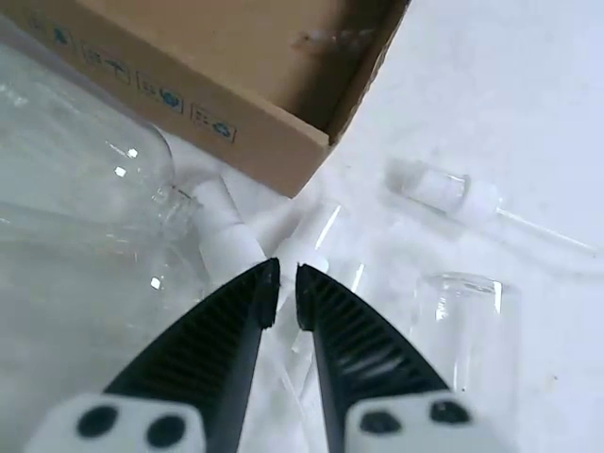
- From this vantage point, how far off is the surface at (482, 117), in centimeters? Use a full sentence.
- The camera is separated from the surface at (482, 117) by 23.1 cm.
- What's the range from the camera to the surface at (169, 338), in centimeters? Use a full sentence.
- Measured from the camera, the surface at (169, 338) is 9.8 cm away.
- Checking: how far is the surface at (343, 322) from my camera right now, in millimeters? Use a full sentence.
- The camera sees the surface at (343, 322) at a depth of 105 mm.
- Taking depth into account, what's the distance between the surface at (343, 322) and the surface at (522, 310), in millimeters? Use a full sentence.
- A straight line from the surface at (343, 322) to the surface at (522, 310) would be 132 mm long.
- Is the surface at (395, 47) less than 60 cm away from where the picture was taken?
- Yes
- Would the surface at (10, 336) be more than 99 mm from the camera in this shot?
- Yes
